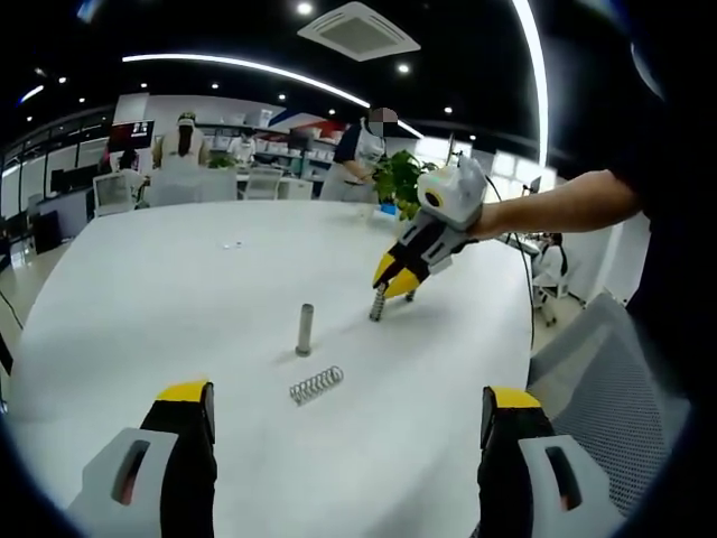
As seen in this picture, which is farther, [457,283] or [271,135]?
[271,135]

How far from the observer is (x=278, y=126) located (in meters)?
4.348

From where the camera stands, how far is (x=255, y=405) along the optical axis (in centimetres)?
16.6

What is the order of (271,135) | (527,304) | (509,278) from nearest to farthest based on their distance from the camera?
1. (527,304)
2. (509,278)
3. (271,135)

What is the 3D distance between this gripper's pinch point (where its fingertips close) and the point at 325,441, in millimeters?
80

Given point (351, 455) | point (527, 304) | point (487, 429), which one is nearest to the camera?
point (487, 429)

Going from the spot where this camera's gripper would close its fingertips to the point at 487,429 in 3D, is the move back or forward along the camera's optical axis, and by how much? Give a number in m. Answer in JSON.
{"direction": "back", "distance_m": 0.043}

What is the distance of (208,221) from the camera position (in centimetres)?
62.3

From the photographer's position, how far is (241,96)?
3.503 meters

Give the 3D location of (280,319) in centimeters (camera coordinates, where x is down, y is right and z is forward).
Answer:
(5.2, -9.0, 28.2)

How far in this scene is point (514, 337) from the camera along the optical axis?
0.338m

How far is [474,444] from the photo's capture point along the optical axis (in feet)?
0.511

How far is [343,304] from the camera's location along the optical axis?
1.136 feet

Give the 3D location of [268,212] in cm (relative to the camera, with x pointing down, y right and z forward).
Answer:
(-25.0, -32.5, 84.1)

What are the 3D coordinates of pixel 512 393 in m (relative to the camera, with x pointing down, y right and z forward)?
(0.054, 0.074, 0.082)

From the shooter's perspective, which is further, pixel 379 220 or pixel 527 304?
pixel 379 220

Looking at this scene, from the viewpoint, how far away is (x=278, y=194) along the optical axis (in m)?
2.981

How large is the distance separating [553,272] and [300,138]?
169.29 inches

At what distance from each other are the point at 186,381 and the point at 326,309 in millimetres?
207

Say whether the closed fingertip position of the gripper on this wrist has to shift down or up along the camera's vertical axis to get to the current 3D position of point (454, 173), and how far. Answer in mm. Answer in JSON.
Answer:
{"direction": "up", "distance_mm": 179}

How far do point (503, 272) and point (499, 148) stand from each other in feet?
16.471

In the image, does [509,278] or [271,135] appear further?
[271,135]

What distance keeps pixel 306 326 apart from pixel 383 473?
150 mm

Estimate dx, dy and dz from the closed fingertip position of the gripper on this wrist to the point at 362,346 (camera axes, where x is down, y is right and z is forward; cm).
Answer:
(2.1, 0.7, 15.1)

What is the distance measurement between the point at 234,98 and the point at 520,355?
5703 mm

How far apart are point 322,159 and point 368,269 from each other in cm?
475.6

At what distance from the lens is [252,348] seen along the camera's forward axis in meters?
0.226
